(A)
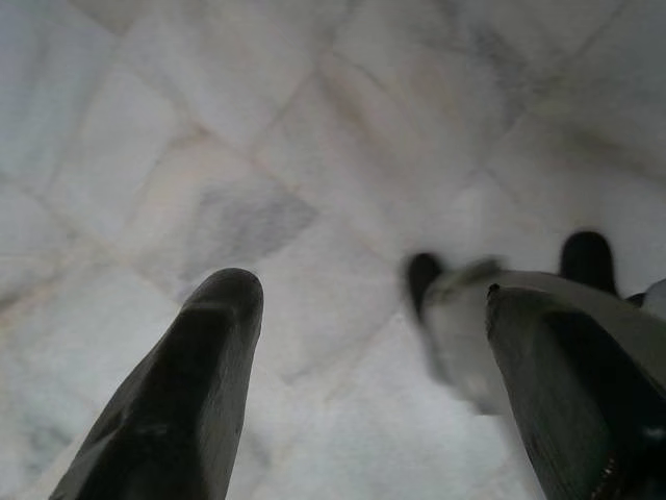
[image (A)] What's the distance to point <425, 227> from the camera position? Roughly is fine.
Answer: 0.63 meters
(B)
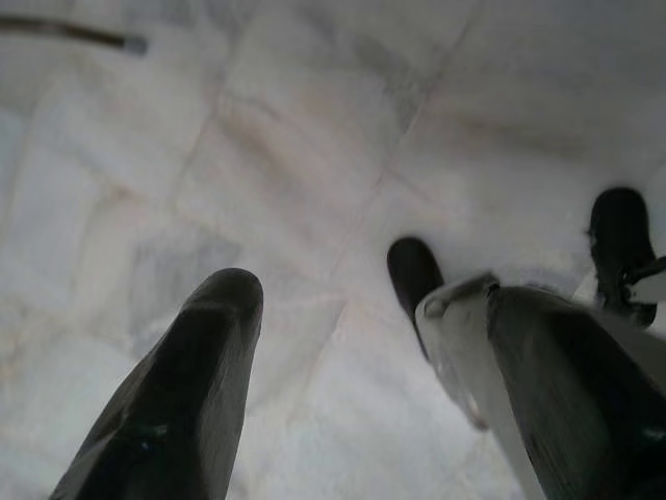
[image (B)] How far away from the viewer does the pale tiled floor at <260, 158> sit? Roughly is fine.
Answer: 0.65 meters
